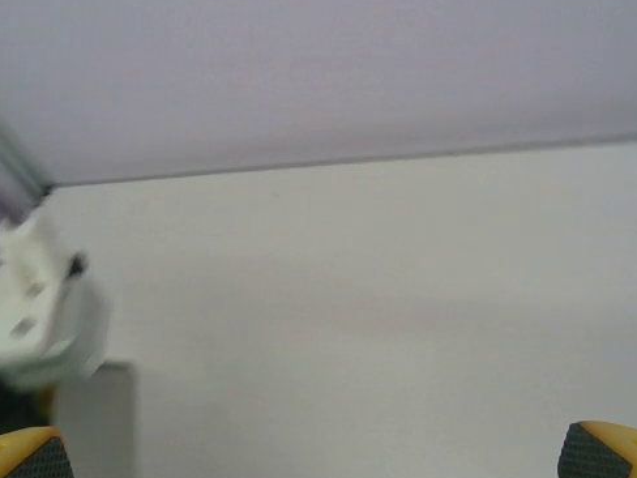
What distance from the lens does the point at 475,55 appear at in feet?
1.632

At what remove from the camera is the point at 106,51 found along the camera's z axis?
61.0 cm

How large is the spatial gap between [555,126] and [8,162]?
0.771 metres

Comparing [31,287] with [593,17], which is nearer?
[31,287]

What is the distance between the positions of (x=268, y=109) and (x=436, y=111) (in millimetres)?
196

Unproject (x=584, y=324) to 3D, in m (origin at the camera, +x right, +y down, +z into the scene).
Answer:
(0.197, 0.063, 0.375)

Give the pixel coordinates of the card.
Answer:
(95,466)

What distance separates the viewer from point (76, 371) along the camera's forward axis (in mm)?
194

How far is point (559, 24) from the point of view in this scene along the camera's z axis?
0.456m

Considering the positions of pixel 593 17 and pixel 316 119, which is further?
pixel 316 119

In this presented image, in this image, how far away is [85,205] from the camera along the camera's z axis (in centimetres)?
75.0

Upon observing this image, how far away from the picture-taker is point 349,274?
48.3 cm

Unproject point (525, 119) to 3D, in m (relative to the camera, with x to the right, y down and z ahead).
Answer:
(0.214, -0.123, 0.531)

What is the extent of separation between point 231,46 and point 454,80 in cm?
24.1

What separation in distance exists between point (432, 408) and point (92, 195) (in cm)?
61.6

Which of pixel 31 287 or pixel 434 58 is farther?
pixel 434 58

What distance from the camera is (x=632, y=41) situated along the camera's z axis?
17.71 inches

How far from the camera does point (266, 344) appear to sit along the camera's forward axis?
0.454 metres
